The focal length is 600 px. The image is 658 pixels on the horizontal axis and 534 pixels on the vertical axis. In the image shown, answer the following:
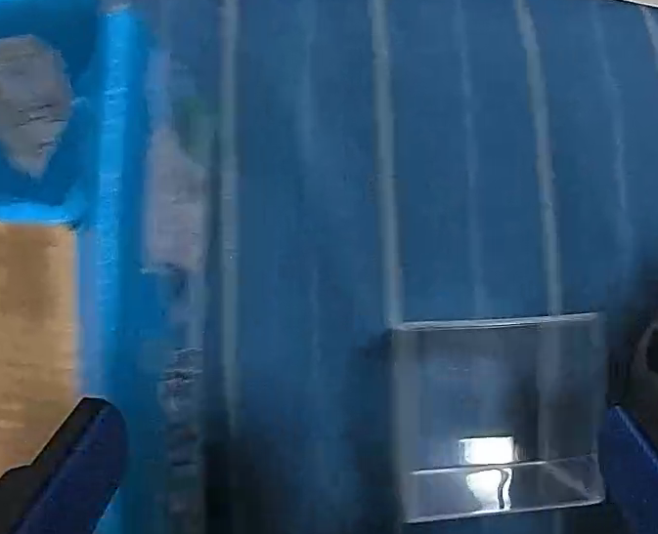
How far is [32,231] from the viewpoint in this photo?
0.243 meters

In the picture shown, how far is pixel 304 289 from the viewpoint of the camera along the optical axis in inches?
9.70

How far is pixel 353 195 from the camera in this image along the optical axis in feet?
0.817

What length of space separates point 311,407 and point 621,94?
19.8 cm

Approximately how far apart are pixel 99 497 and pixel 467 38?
0.774ft

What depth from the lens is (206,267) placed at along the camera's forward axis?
0.248m

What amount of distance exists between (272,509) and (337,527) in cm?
2.8

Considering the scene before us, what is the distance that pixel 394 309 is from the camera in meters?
0.244

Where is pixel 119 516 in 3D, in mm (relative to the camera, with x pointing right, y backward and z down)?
(-50, -127, 60)

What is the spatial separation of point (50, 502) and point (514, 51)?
0.251 meters

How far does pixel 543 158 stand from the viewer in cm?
24.6

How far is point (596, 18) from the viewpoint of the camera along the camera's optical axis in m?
0.250

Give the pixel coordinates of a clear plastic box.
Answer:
(498, 416)

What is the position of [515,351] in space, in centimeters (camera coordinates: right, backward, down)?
(7.8, -24.0, 3.6)

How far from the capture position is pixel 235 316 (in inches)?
9.70
